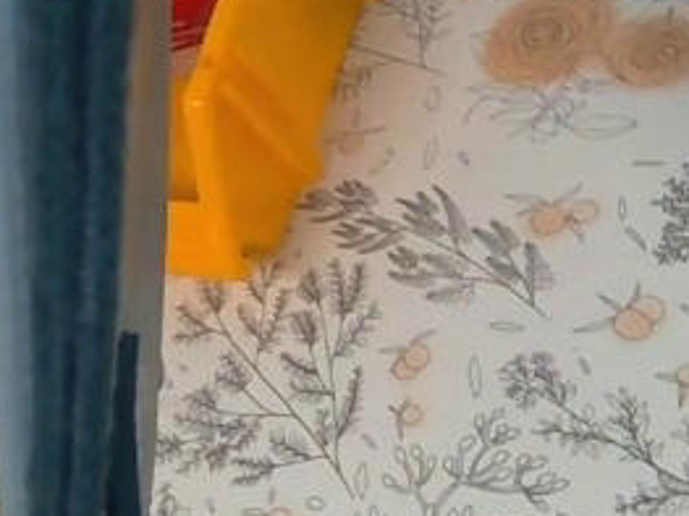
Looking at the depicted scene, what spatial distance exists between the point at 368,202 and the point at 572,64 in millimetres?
83

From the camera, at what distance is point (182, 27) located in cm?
47.5

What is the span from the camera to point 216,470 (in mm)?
396

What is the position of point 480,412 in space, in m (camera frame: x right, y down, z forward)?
(0.039, 0.047, 0.364)

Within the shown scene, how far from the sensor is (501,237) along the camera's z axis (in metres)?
0.393

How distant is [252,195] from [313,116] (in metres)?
0.054

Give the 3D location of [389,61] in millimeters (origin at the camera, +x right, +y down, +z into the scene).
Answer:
(15, -77, 457)

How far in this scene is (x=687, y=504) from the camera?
0.326m

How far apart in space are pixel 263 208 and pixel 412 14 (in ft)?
0.350

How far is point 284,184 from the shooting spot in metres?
0.430

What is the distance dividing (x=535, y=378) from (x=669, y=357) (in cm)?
3.7

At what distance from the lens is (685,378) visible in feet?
1.130

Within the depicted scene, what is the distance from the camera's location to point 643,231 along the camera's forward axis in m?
0.372

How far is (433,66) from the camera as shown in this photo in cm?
44.5

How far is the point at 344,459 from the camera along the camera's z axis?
377 millimetres

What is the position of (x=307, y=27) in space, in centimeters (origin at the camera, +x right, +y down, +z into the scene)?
(-1.6, -8.9, 44.3)
